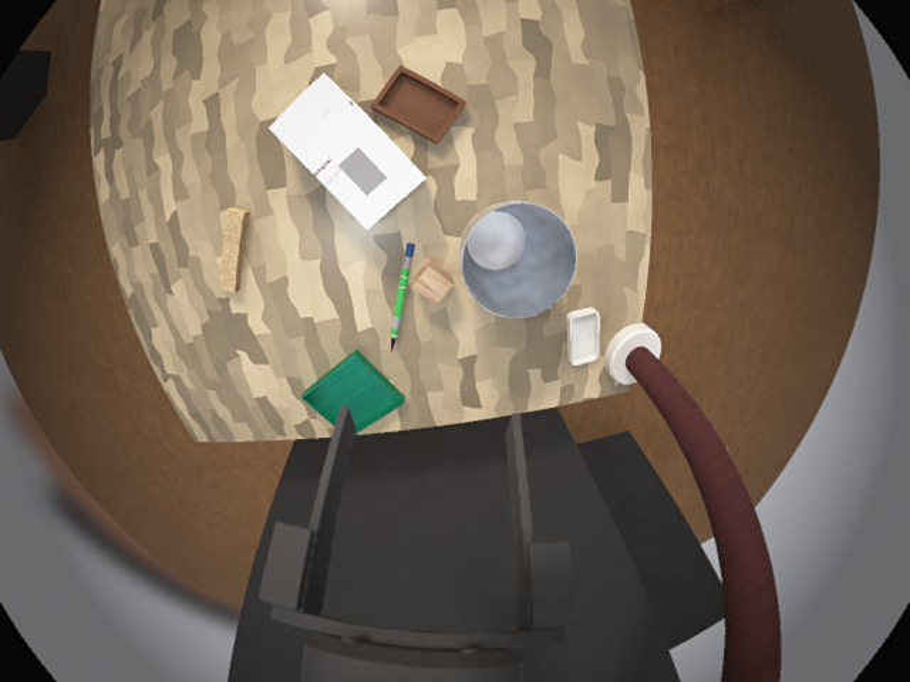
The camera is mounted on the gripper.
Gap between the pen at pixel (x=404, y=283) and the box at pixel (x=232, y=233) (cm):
18.4
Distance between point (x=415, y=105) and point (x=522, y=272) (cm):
20.5
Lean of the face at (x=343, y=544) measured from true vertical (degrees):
0
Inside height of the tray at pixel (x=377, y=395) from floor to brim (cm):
1.4
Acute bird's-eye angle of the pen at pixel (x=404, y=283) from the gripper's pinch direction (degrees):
78
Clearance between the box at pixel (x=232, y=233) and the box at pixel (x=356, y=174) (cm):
9.1
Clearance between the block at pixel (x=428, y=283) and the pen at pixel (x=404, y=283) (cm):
0.5
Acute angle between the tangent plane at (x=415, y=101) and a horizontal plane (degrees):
0
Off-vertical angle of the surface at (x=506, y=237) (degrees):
90
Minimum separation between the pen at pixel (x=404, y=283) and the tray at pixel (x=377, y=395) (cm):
3.3
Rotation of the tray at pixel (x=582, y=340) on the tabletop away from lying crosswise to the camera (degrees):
78
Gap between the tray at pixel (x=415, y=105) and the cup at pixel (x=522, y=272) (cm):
8.1
